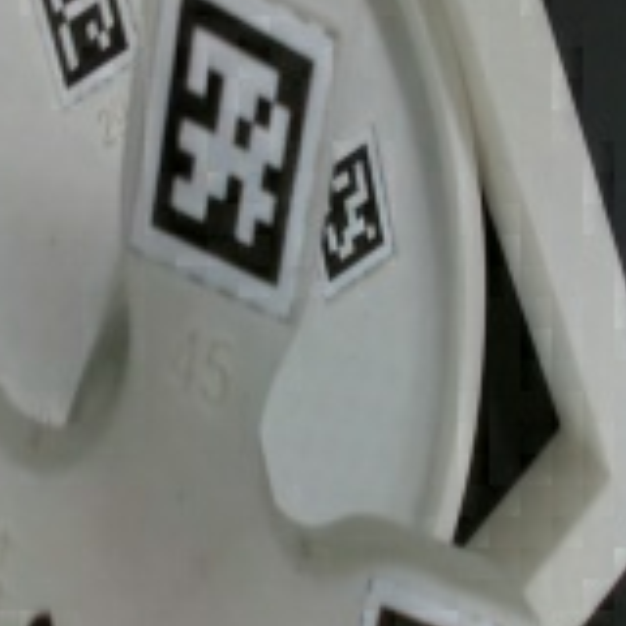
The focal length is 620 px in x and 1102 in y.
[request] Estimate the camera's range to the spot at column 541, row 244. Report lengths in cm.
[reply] 19 centimeters
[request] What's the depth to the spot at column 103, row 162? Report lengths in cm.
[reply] 19 centimeters
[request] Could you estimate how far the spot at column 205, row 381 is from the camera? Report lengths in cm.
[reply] 9 centimeters
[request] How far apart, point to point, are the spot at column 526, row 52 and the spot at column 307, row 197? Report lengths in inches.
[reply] 4 inches
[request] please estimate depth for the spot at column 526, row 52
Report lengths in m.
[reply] 0.18 meters
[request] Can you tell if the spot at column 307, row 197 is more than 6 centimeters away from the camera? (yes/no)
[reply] Yes
